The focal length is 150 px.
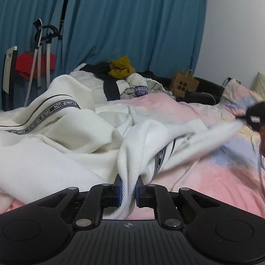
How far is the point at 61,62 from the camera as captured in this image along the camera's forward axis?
1257mm

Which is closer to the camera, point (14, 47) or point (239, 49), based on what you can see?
point (14, 47)

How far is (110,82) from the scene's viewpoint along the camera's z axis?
3.713ft

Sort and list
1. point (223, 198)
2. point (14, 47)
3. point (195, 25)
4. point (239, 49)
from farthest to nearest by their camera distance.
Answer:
1. point (195, 25)
2. point (239, 49)
3. point (14, 47)
4. point (223, 198)

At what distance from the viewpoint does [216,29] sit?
1.473 meters

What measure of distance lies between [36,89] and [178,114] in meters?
1.278

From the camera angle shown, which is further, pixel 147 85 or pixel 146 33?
pixel 146 33

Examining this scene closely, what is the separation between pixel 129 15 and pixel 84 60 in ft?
2.254

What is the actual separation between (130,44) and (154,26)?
393mm

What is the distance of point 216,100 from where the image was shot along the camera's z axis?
4.309 feet

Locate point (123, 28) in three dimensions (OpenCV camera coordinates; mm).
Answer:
(-79, -1090, 1335)

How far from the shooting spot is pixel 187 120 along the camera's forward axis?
609mm

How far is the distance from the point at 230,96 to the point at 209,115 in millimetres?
616

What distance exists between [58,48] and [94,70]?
1.457ft

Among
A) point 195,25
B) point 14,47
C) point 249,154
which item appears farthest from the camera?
point 195,25

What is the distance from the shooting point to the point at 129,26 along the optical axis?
134.4cm

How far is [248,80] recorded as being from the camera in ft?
4.193

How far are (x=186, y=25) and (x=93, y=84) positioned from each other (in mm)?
1513

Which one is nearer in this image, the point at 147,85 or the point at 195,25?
the point at 147,85

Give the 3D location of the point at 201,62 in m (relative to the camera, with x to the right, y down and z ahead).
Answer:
(0.970, -0.999, 1.853)

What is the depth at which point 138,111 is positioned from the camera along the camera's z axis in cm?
58.0

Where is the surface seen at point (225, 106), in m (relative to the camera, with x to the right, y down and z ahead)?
(0.712, -0.205, 1.005)

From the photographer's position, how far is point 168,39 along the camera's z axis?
1.585 meters
